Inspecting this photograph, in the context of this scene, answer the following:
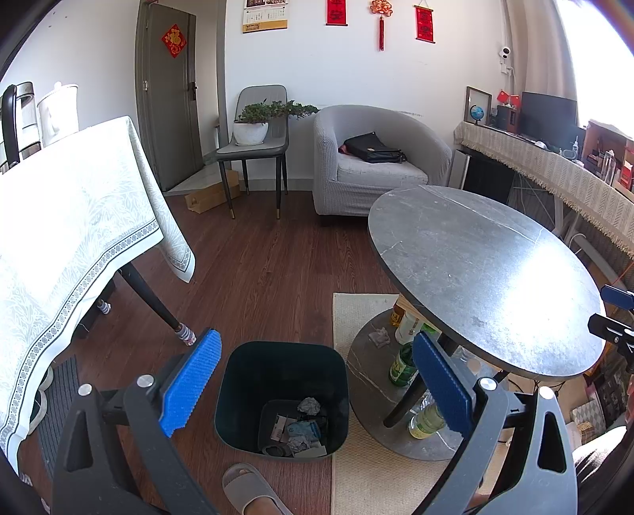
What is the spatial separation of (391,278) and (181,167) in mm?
2623

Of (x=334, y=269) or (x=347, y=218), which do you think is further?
(x=347, y=218)

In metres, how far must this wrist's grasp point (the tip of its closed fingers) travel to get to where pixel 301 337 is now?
0.693

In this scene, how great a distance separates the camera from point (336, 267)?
3.534 ft

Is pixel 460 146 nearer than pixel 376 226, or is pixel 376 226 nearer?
pixel 376 226

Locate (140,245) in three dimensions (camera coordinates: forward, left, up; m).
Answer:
(0.404, 0.357, 0.036)

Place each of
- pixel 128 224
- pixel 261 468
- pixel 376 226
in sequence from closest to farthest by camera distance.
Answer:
pixel 376 226 < pixel 128 224 < pixel 261 468

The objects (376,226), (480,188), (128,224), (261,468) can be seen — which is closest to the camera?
(376,226)

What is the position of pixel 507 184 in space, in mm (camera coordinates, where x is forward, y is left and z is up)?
(1321, -1432, 580)

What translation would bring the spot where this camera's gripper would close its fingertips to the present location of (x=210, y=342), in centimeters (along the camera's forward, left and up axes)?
(-2.9, 4.8, -0.2)

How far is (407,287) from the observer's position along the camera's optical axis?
23.3 centimetres

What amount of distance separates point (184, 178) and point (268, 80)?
4.866 ft

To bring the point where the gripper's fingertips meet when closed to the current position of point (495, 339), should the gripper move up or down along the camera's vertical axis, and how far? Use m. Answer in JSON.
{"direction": "down", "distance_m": 0.037}

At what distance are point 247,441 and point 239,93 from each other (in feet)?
6.237

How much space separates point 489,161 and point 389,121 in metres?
0.763

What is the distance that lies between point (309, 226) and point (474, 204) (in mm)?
1019

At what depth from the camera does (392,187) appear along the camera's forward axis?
112.7 centimetres

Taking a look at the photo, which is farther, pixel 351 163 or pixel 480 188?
pixel 480 188

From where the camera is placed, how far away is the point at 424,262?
0.869 feet

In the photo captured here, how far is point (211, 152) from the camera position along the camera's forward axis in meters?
2.697

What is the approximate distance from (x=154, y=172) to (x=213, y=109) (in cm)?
109.1

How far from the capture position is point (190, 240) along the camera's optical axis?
1.268 meters

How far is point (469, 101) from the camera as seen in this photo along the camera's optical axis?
48.65 inches

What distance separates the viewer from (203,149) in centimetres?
246.0

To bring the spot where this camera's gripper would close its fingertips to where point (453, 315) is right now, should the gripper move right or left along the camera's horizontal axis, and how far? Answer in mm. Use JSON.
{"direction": "right", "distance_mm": 132}

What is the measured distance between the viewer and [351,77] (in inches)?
50.24

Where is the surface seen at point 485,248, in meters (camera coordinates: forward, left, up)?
(0.297, -0.252, 0.022)
